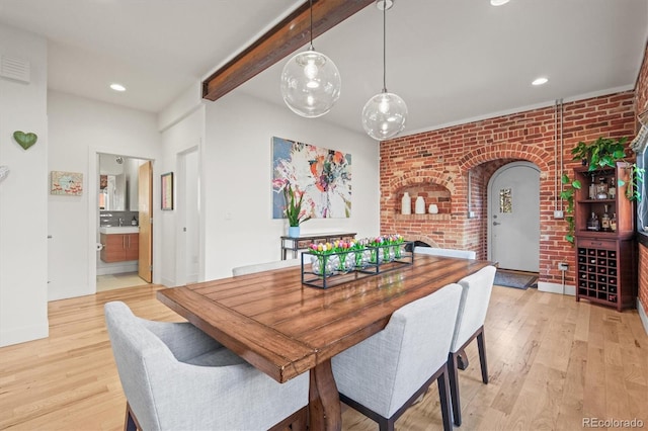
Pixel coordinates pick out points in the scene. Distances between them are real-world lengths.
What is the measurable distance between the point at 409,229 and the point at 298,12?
4.18 m

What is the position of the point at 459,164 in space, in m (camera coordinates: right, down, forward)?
(2.20, -0.83, 4.91)

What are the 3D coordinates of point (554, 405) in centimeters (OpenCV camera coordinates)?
(133, 110, 175)

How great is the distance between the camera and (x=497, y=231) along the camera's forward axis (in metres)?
5.64

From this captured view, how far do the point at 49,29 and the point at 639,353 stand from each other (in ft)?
17.9

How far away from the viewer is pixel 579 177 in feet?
12.0

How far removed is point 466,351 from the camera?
2.46 m

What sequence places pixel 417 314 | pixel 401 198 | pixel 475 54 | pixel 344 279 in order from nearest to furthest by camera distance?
pixel 417 314 → pixel 344 279 → pixel 475 54 → pixel 401 198

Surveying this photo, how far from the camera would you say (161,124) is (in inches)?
179

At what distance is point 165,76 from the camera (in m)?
3.43

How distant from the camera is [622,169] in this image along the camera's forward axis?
129 inches

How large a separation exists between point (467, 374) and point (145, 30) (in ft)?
12.1

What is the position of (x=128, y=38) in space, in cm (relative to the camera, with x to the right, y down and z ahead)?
(-175, -158, 269)

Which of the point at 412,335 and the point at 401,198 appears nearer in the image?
the point at 412,335

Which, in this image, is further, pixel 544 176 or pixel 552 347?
pixel 544 176

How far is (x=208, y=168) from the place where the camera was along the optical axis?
138 inches

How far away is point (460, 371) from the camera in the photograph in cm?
213

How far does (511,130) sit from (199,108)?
4.31 meters

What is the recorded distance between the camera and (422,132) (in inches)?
211

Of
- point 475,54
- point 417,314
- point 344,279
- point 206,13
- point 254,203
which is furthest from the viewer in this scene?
point 254,203

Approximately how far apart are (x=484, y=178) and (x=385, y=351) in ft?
17.5

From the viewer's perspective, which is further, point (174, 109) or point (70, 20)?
point (174, 109)

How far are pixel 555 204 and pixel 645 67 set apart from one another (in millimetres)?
1782
